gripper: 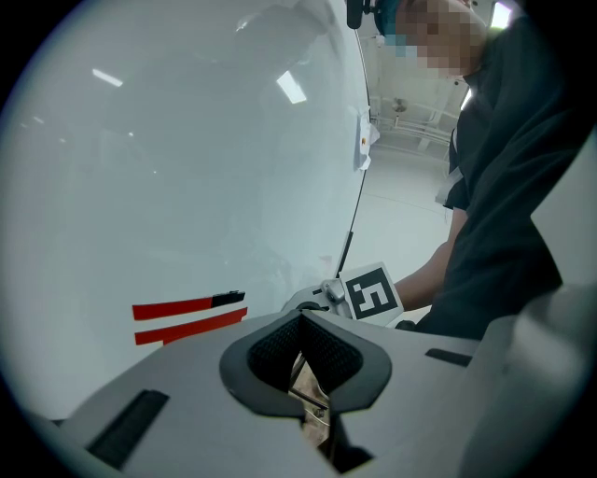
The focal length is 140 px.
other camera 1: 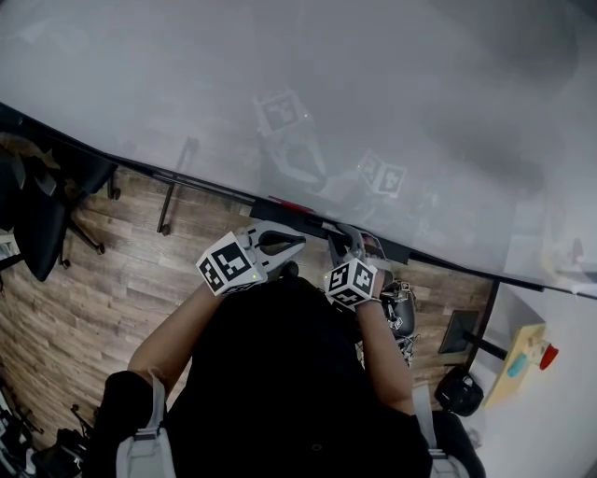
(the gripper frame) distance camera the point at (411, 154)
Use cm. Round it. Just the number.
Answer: 180
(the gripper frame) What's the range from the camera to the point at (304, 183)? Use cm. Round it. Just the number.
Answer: 18
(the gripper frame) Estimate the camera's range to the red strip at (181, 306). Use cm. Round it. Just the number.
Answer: 7
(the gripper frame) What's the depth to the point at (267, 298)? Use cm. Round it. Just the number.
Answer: 17
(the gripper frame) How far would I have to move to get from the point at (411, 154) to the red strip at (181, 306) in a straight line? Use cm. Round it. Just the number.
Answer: 302
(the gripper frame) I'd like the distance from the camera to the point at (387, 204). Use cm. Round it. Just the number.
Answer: 186
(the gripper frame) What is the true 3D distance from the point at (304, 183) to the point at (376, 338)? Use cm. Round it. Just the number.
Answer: 18
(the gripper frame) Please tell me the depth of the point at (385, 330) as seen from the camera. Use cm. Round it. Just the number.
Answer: 6
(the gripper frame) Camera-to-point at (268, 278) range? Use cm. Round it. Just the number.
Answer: 16
